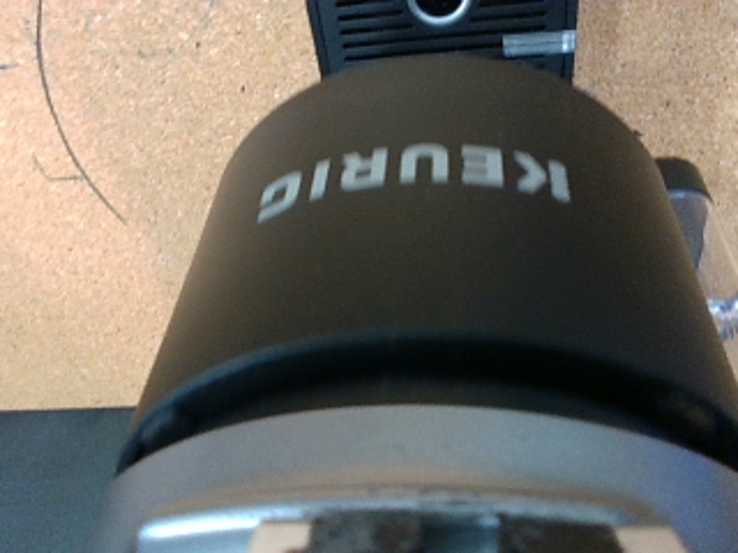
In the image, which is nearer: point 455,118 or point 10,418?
point 455,118

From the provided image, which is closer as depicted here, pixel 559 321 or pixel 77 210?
pixel 559 321

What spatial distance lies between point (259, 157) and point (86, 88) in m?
0.285

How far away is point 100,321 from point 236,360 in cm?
45.8

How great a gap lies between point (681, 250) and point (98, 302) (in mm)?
454

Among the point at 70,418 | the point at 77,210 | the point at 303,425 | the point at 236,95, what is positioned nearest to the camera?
the point at 303,425

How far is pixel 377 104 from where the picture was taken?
13.9 cm

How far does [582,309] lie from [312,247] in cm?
4.3

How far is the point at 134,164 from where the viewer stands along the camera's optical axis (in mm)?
421

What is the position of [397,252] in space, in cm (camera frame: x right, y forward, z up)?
(0.3, 10.9, 0.4)

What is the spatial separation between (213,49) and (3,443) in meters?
0.412

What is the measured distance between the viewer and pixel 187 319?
0.412 feet

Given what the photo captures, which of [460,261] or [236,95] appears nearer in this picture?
[460,261]

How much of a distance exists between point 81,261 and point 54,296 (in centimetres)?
4.7

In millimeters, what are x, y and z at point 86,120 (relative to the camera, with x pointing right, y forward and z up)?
(-167, 403, 87)

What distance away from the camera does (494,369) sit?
0.326ft

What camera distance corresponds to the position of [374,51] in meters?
0.330

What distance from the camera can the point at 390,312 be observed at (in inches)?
3.93

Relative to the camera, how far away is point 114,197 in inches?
17.31

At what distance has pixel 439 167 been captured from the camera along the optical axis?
123 mm

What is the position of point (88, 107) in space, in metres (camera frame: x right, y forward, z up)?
(-0.163, 0.396, 0.094)

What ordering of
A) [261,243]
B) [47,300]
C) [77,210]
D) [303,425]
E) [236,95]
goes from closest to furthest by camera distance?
[303,425]
[261,243]
[236,95]
[77,210]
[47,300]

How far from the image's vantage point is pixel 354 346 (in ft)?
0.326
